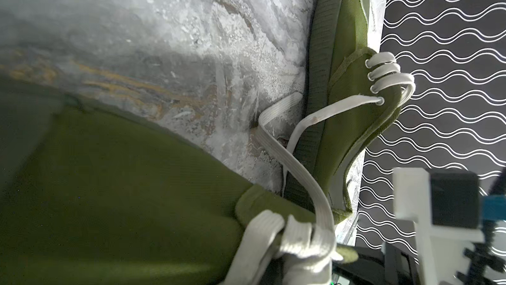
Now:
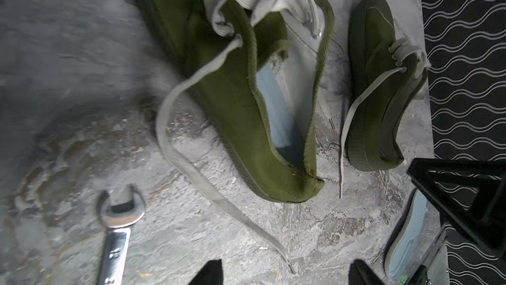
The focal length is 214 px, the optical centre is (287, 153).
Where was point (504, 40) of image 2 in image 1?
[447, 49]
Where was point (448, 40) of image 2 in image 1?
[402, 32]
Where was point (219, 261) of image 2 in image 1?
moved
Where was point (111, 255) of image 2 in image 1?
out of view
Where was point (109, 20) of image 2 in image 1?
out of view
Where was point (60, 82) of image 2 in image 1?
out of view
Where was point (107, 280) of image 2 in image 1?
out of view
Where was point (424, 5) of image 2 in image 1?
out of view
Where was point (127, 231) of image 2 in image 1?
out of view
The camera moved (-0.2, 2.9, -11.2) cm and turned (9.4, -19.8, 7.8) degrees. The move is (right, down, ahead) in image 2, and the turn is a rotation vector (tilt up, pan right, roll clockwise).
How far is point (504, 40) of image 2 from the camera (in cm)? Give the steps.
In image 1: (447, 49)
Lens distortion: small, but non-square pixels can throw off triangulation
Depth by eye ≈ 50.8 cm
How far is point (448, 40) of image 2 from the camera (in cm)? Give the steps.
In image 1: (402, 32)
Lens distortion: small, but non-square pixels can throw off triangulation
Depth by eye ≈ 58.1 cm
